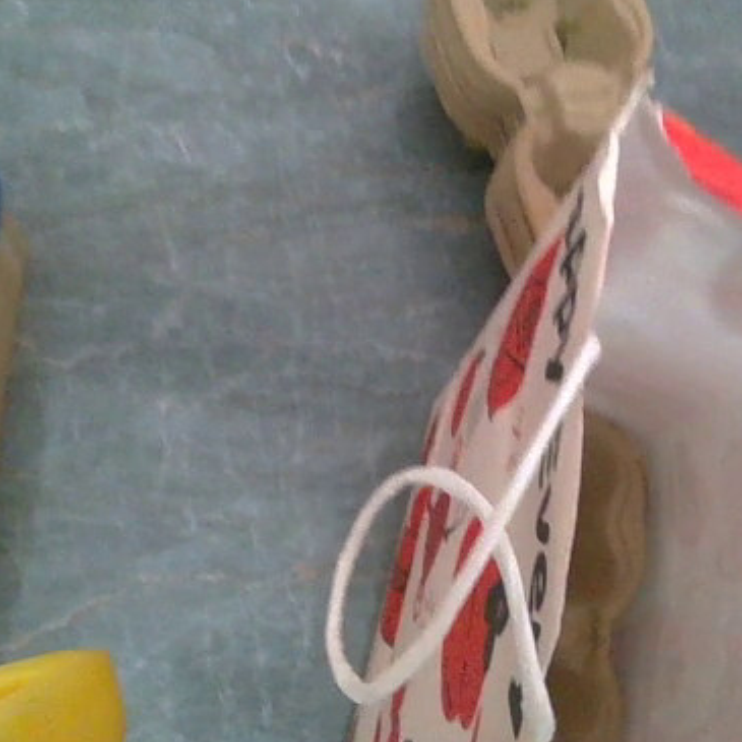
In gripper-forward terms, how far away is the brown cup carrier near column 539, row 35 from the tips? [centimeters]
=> 41.7 centimeters
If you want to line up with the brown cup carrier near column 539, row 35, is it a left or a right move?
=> right
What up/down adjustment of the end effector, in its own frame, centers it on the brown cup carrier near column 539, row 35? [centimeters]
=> up by 5.8 centimeters
